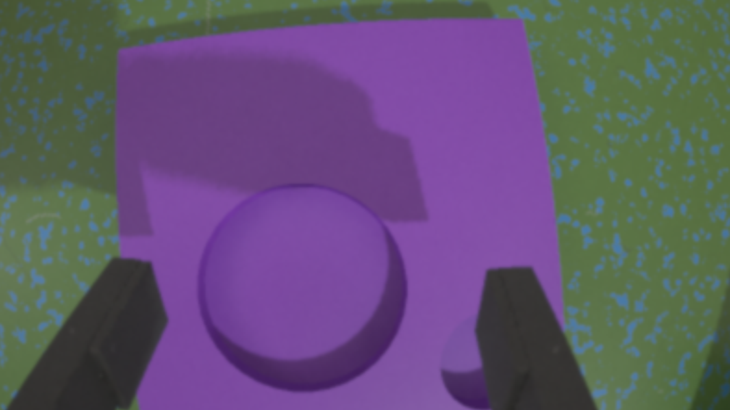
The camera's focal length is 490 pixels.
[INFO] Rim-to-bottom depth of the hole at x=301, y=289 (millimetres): 8
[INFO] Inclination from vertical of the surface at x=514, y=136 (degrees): 90
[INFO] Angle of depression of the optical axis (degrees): 84
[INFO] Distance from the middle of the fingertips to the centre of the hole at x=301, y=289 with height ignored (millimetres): 4
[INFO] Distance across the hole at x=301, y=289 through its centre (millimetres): 52
